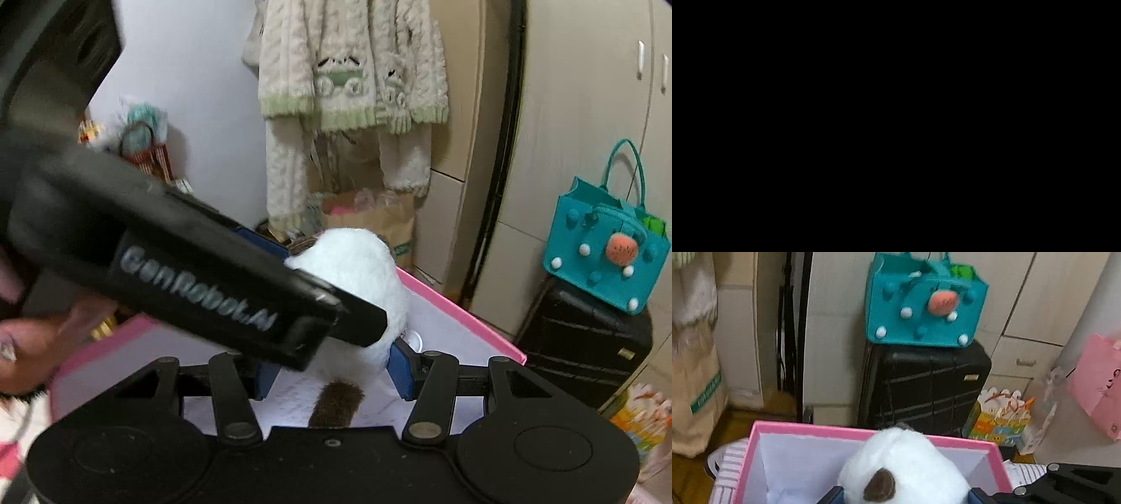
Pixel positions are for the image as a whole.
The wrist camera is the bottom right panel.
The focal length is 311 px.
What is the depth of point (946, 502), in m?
0.129
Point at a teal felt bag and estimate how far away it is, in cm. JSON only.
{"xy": [925, 306], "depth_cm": 70.5}
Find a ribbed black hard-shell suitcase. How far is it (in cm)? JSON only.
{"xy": [922, 385], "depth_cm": 83.3}
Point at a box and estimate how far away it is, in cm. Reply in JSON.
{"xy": [752, 464], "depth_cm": 20.7}
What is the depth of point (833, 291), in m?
0.802
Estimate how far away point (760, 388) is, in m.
1.121
